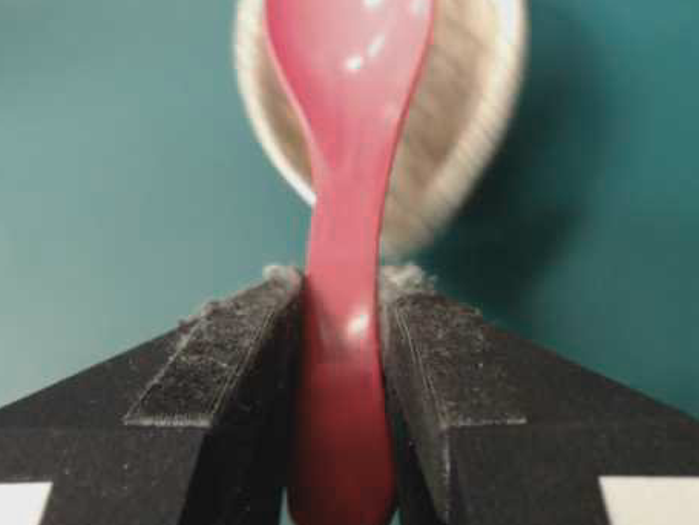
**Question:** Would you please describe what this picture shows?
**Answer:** A gripper with two dark, worn fingers holds a reddish-pink spoon above a blurry, pale, rounded object that looks like a bowl, on a teal surface.

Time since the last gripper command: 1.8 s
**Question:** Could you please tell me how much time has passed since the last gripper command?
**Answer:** It has been 1.8 seconds since the last gripper command.

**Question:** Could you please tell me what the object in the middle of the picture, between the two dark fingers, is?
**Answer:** It is a reddish-pink spoon.

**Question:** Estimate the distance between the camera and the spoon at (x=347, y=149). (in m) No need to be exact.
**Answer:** 0.17 metres.

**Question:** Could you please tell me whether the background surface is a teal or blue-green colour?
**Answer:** Yes, the background surface is teal.

